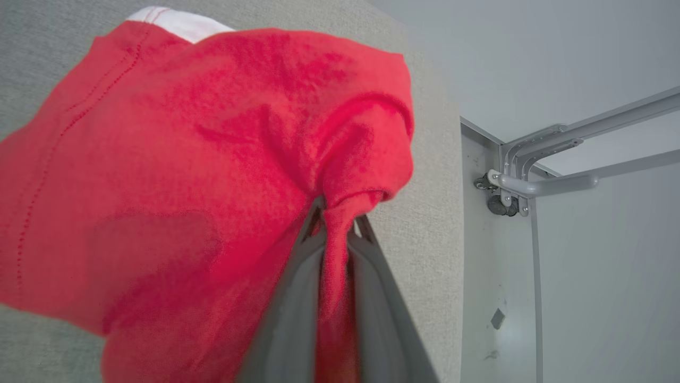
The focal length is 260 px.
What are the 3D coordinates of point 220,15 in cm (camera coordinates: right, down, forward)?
(-8.1, -11.8, 17.3)

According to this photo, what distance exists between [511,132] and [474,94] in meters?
0.205

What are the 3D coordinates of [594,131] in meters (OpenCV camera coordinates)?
(0.653, -0.146, 0.634)

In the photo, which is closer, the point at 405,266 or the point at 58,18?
the point at 58,18

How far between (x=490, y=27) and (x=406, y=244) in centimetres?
53.1

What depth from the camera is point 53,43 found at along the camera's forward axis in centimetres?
12.5

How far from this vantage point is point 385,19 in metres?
0.271

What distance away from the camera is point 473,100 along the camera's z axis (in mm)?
675

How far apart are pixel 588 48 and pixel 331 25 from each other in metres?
0.596

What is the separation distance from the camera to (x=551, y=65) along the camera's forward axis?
1.790ft

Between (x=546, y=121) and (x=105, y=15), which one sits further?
(x=546, y=121)

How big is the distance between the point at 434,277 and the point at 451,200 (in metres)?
0.079

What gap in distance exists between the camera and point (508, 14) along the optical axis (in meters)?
0.475

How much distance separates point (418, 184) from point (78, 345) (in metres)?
0.238

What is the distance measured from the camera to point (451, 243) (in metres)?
0.241

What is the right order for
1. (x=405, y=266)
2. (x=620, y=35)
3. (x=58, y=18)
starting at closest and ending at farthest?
(x=58, y=18) → (x=405, y=266) → (x=620, y=35)

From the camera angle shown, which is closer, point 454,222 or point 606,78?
point 454,222

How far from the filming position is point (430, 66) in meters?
0.290

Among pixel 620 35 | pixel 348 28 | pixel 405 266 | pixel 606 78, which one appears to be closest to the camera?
pixel 405 266

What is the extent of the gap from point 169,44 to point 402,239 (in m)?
0.197

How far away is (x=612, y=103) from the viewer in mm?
591

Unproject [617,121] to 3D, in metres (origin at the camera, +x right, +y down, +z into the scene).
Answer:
(0.682, -0.166, 0.600)

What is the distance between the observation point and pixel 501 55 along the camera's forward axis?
55.0 cm
